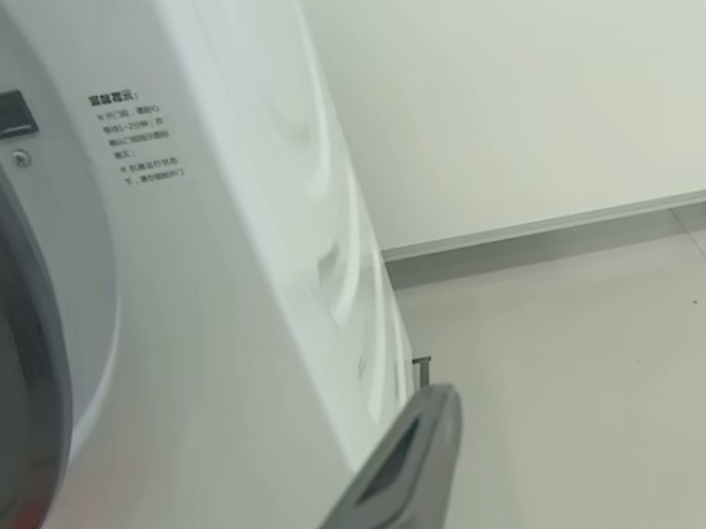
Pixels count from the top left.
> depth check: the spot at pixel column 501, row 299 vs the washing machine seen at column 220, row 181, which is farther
the spot at pixel column 501, row 299
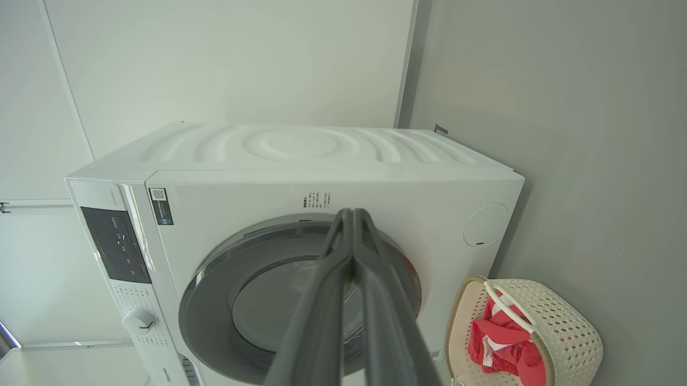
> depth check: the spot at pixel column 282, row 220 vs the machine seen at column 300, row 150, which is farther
the machine seen at column 300, row 150
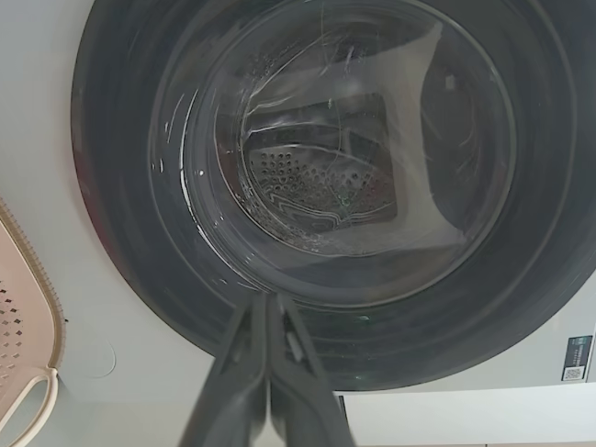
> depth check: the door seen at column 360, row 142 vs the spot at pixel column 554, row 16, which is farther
the door seen at column 360, row 142
